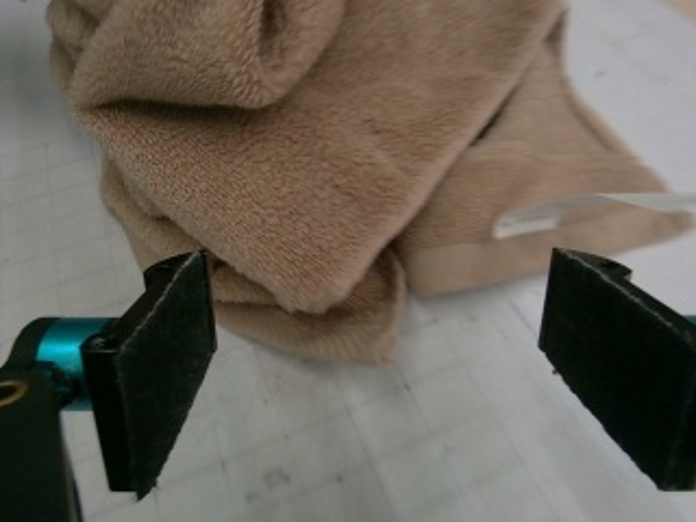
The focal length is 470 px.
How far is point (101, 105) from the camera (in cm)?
17.9
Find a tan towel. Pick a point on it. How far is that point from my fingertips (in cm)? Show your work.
Where the fingertips would meet: at (365, 288), depth ≈ 11.2 cm
Tan towel: at (286, 185), depth ≈ 17.2 cm
Ahead = object depth - fingertip depth = 17.2 - 11.2 = 6.0 cm
Right of the fingertips ≈ -2.4 cm
Down from the fingertips ≈ -3.4 cm
Straight-line distance = √(ahead² + right² + down²) = √(6.0² + (-2.4)² + (-3.4)²) = 7.3 cm
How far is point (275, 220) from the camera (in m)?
0.165
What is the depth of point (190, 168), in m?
0.174
